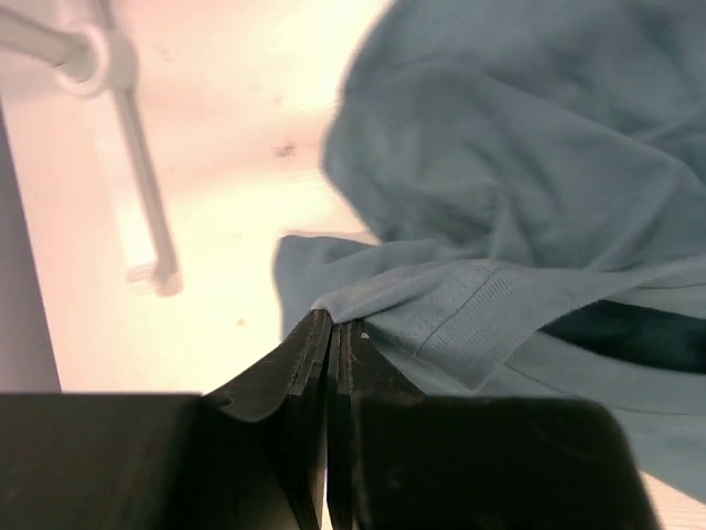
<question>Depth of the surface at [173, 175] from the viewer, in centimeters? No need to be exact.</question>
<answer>35 cm</answer>
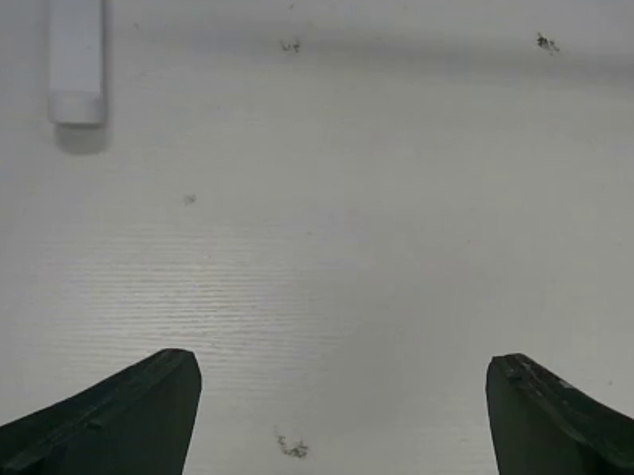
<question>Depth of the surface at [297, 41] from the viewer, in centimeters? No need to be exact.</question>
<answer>44 cm</answer>
